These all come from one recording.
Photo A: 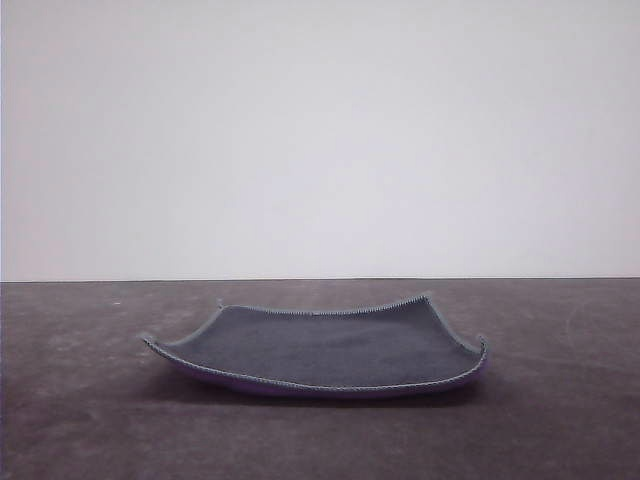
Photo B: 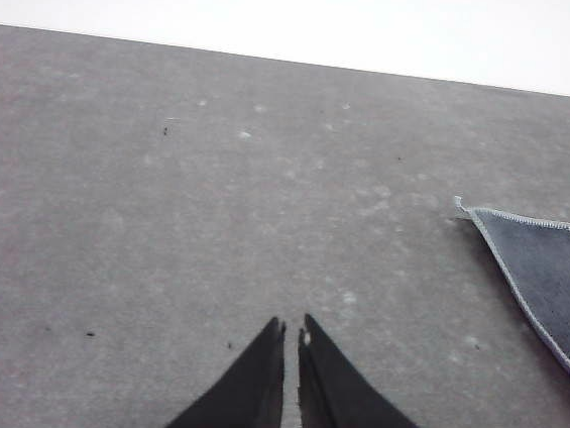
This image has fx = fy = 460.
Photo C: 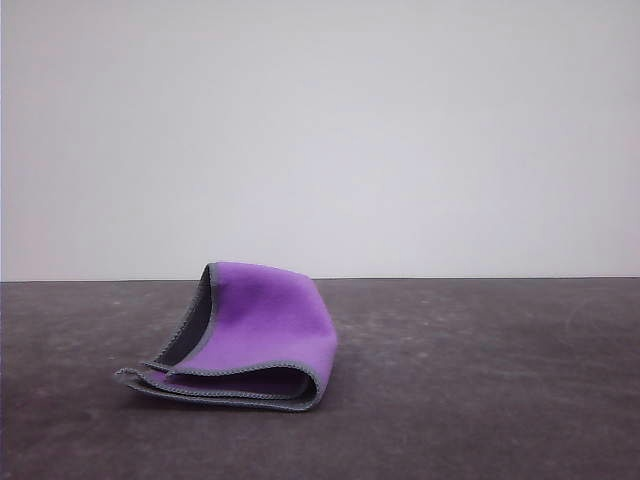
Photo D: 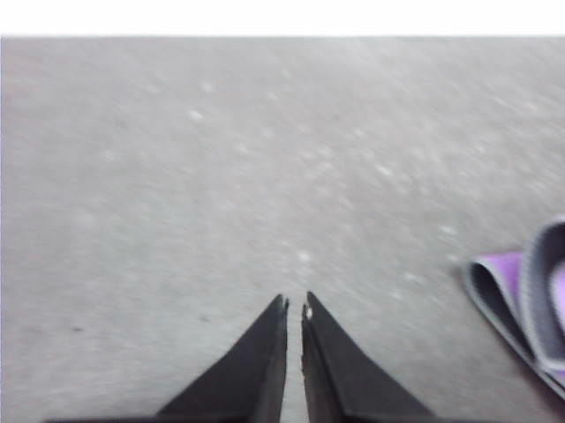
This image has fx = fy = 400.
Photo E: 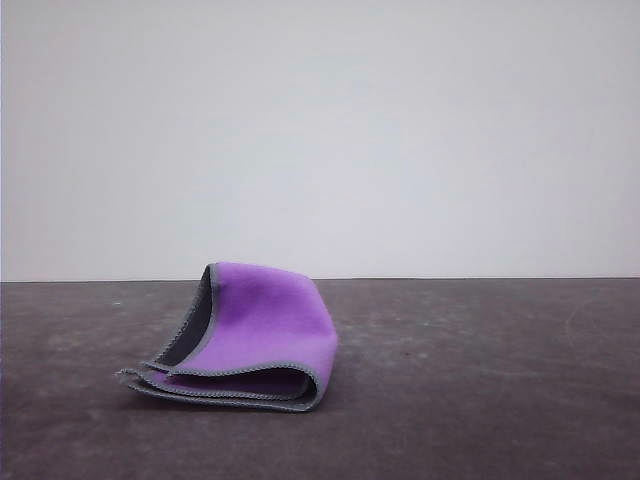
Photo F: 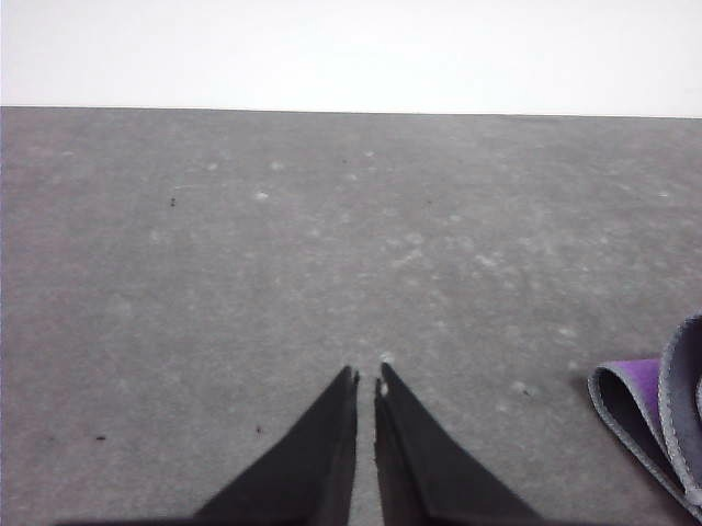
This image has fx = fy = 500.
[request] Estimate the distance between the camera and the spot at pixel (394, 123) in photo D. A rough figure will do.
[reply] roughly 47 cm
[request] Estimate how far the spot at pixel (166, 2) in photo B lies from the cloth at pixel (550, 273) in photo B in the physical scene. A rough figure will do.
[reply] roughly 58 cm
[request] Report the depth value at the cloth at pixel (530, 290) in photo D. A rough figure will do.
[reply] roughly 25 cm
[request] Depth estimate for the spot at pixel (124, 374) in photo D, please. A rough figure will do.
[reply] roughly 22 cm
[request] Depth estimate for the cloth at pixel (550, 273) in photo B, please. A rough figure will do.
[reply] roughly 35 cm
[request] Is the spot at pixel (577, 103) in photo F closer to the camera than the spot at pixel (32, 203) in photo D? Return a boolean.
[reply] false
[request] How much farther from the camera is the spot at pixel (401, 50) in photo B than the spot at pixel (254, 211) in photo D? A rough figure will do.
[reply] 37 cm
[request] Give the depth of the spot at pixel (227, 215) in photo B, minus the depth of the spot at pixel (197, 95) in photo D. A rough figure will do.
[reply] -14 cm
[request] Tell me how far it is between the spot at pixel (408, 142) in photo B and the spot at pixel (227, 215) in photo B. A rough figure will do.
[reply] roughly 26 cm
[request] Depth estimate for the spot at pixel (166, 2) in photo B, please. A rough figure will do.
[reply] roughly 65 cm
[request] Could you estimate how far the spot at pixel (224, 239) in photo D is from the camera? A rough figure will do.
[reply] roughly 31 cm
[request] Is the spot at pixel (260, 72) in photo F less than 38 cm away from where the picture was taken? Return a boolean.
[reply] false
